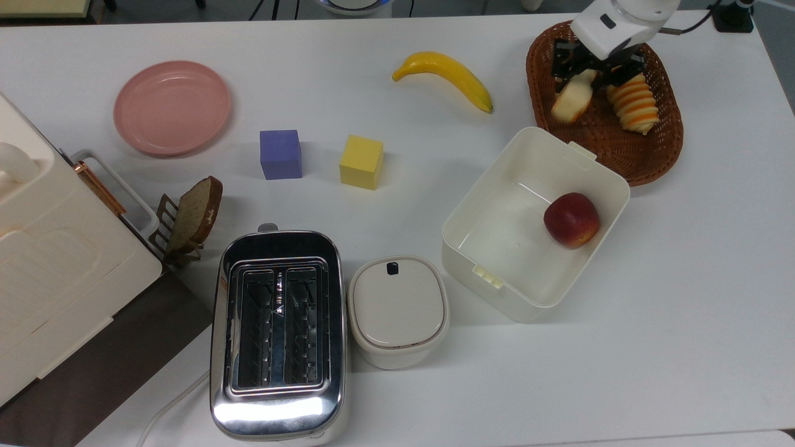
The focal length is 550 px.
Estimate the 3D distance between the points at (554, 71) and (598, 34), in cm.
16.1
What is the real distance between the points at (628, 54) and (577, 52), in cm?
7.2
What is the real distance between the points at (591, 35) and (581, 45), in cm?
10.4
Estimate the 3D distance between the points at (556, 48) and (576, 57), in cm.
3.2
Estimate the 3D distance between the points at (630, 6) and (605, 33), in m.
0.041
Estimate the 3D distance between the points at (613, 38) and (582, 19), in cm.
4.6
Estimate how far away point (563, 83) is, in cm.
87.7
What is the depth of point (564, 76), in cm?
85.9
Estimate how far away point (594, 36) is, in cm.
69.3
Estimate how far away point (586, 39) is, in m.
0.700
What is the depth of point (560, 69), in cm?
85.3
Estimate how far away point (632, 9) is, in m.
0.674
